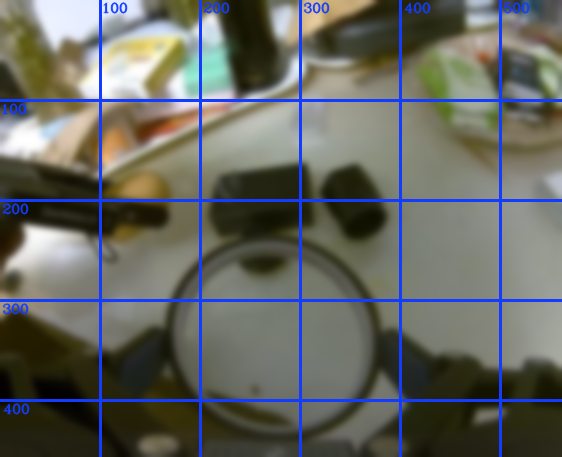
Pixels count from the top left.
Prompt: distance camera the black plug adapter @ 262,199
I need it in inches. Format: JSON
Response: {"answer_in": 12.7}

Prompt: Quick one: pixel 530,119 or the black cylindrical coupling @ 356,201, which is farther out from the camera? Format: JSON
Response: {"answer": "pixel 530,119"}

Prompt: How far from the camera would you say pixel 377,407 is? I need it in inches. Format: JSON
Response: {"answer_in": 8.9}

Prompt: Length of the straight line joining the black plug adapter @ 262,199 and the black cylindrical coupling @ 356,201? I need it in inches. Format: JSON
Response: {"answer_in": 3.1}

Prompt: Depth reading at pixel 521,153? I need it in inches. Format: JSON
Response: {"answer_in": 13.1}

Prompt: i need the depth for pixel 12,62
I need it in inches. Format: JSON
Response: {"answer_in": 17.5}

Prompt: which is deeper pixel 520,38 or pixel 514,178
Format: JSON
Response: {"answer": "pixel 520,38"}

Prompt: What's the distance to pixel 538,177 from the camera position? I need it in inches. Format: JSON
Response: {"answer_in": 12.2}

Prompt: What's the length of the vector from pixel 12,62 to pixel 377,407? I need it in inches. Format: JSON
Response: {"answer_in": 24.7}

